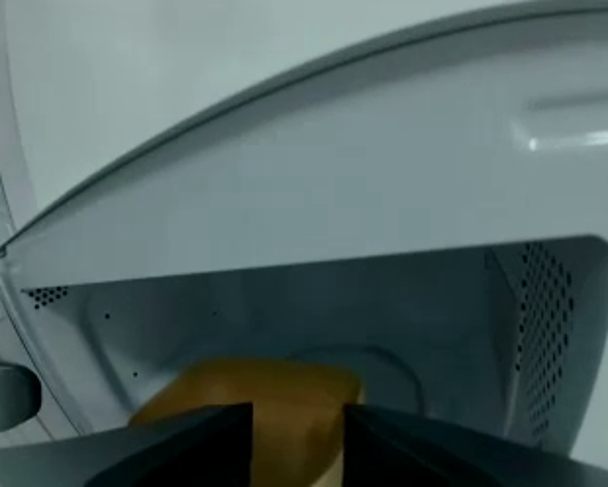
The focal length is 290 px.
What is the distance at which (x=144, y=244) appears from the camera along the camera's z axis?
0.076 m

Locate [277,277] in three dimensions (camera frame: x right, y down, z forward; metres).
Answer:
(-0.036, 0.046, 0.395)

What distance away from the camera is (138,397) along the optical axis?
23.6cm

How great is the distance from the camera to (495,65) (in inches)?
1.35

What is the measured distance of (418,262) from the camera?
30.3cm

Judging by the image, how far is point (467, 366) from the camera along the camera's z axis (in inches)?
8.90

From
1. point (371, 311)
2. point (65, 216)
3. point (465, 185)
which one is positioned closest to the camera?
point (465, 185)

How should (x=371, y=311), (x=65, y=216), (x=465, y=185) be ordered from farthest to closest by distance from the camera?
1. (x=371, y=311)
2. (x=65, y=216)
3. (x=465, y=185)

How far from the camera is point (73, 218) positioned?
8.9 centimetres

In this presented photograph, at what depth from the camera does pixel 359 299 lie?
34.1 cm

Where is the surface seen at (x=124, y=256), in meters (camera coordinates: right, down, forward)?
(-0.055, 0.003, 0.083)

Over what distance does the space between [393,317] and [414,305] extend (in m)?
0.028

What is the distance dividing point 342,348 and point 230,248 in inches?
10.84

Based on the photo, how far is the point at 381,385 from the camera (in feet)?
0.793

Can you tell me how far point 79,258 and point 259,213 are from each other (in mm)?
87

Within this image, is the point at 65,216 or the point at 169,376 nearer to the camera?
the point at 65,216

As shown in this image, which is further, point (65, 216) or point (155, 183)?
point (65, 216)

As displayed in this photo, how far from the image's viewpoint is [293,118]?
4.8 cm

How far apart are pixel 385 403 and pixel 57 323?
27.0 cm

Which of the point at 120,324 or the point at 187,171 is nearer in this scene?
the point at 187,171

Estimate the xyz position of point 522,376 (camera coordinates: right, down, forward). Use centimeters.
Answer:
(8.8, 5.2, 9.6)

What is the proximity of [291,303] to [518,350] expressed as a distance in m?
0.306

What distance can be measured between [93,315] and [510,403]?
294 mm
